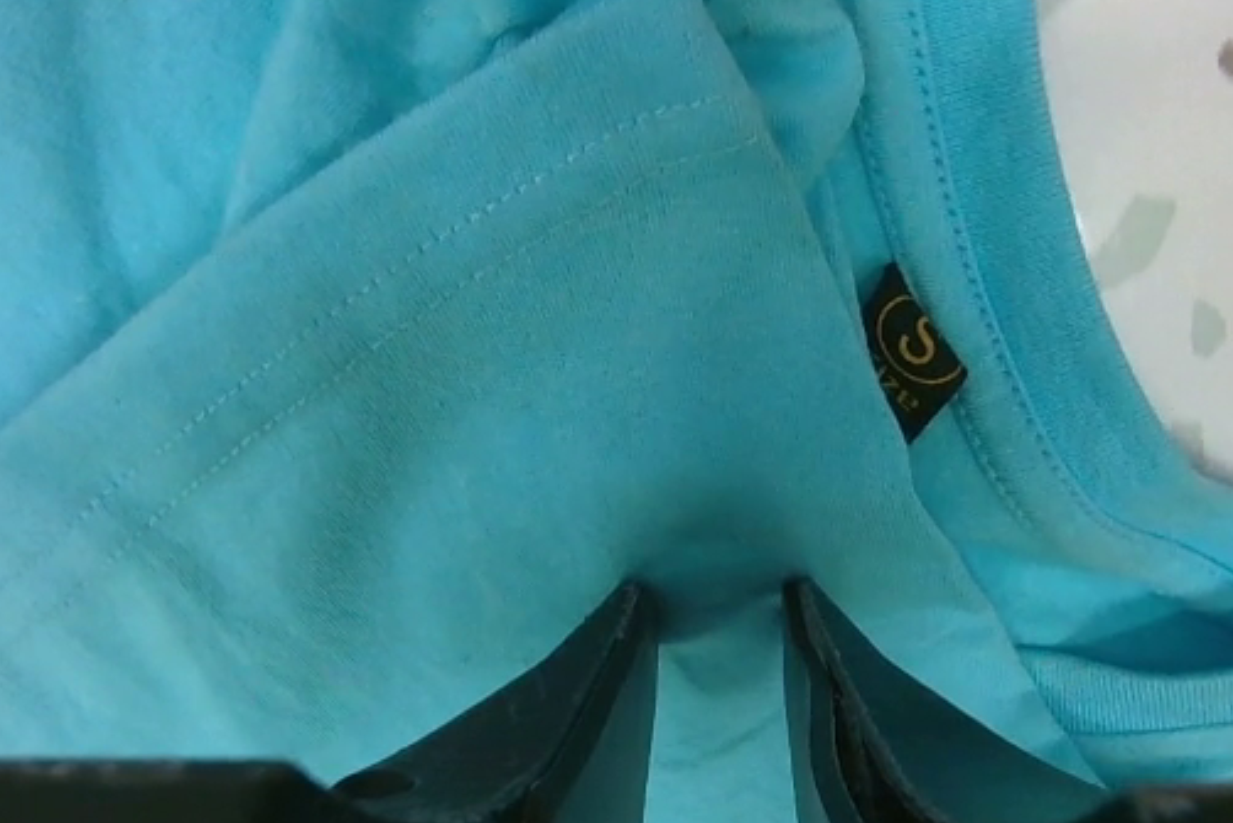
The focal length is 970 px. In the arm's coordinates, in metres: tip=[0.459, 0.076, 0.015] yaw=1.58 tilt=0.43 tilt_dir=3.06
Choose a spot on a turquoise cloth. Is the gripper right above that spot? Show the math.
Turquoise cloth: at (404, 246)
Spot straight below the gripper: (713, 600)
Offset right in the picture ≈ -0.037 m
Offset up in the picture ≈ 0.056 m
Picture right, in the arm's axes = (cos(yaw), sin(yaw)) = (cos(1.58), sin(1.58)) = (-0.009, 1.000)
Picture up, in the arm's axes = (-sin(yaw), cos(yaw)) = (-1.000, -0.009)
Move = offset right × picture right + offset up × picture up = -0.037 × (-0.009, 1.000) + 0.056 × (-1.000, -0.009) = (-0.056, -0.038) m
Goal = tip + move = (0.459, 0.076) + (-0.056, -0.038) = (0.403, 0.038) m
Length of the move = √((-0.056)² + (-0.038)²) = 0.068 m
Lined up (within 0.02 m)? 0.068 ≥ 0.02, so no
